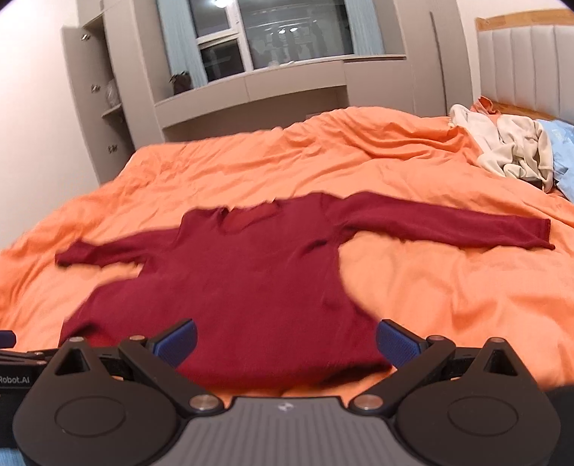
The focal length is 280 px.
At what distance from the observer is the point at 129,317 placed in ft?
0.939

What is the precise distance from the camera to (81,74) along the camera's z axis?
1.523 meters

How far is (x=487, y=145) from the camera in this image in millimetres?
693

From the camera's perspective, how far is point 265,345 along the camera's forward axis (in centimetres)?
25.3

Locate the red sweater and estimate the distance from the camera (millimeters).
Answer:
(246, 279), 384 millimeters

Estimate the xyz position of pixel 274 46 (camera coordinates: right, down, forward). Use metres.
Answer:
(-0.113, -1.785, 2.245)

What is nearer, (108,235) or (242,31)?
(108,235)

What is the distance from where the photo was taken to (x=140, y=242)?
617mm

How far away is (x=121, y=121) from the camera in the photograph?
2.093 metres

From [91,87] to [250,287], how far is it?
2431 mm

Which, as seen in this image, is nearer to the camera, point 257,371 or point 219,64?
point 257,371

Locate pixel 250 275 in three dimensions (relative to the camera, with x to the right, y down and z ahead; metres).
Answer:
(-0.053, 0.061, 0.394)

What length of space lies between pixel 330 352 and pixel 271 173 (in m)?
0.778

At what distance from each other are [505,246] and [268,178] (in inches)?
26.30

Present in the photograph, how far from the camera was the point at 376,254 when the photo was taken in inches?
15.73

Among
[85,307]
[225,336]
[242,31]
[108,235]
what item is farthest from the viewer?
[242,31]

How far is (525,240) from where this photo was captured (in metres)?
0.349

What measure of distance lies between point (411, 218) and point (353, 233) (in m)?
0.118

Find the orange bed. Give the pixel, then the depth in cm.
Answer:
(435,294), 26.3 cm
